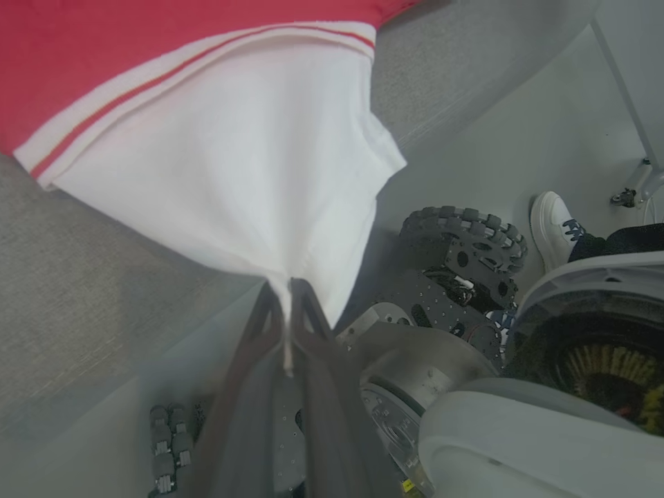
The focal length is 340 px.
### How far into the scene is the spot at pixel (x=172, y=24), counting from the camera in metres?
It's 0.149 m away.

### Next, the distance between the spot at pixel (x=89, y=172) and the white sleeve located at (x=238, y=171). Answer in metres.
approx 0.064 m

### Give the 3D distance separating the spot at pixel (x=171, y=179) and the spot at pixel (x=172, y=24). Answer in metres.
Approximately 0.077 m.

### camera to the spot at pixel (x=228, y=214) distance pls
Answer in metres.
Depth: 0.138 m.

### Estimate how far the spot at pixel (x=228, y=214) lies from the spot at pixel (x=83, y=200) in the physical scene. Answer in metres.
About 0.061 m.

